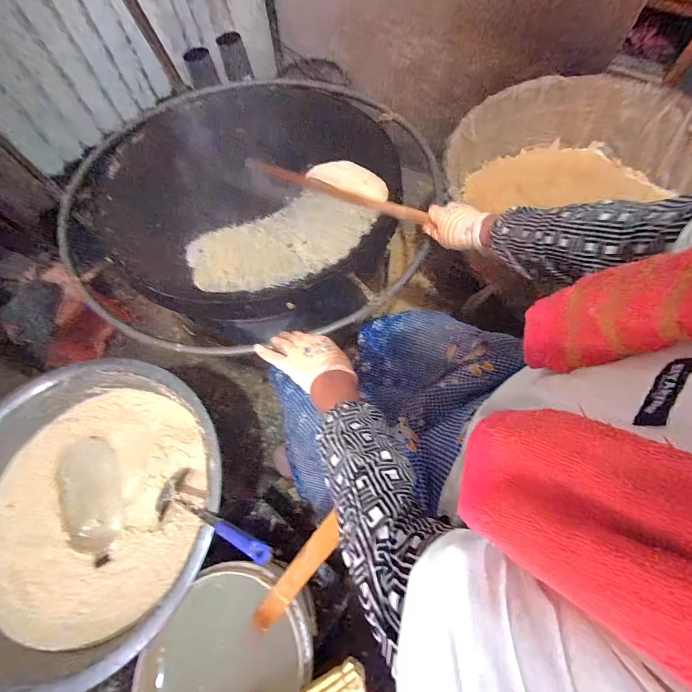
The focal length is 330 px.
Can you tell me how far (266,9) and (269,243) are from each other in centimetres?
116.4

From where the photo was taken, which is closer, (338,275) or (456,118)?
(338,275)

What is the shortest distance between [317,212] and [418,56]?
94.4 cm

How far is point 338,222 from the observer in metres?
0.640

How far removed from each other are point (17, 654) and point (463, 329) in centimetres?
94.8

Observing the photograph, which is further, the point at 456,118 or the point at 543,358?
the point at 456,118

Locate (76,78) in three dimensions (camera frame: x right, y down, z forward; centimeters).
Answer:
(-100.7, -99.9, 123.6)

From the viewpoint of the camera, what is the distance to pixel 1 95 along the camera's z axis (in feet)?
3.709

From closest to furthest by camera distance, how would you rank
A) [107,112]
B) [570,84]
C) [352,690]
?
[352,690] < [570,84] < [107,112]

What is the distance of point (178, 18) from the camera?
49.40 inches

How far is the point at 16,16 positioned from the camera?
41.89 inches

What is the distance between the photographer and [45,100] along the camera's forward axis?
1.210m

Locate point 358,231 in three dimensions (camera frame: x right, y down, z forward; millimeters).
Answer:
(23, -219, 635)

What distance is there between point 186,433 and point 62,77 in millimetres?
1445

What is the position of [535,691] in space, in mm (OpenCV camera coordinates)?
(75, 136, 130)

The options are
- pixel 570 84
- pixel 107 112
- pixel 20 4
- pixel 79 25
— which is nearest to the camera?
pixel 570 84

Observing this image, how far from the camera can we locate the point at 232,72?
119.8cm

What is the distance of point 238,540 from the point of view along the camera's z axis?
0.488 meters

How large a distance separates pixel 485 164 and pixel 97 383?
1.232 meters

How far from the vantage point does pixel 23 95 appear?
3.836ft

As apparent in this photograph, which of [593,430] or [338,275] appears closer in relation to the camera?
[593,430]

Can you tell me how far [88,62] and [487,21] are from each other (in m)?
1.427

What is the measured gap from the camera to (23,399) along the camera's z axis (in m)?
0.685
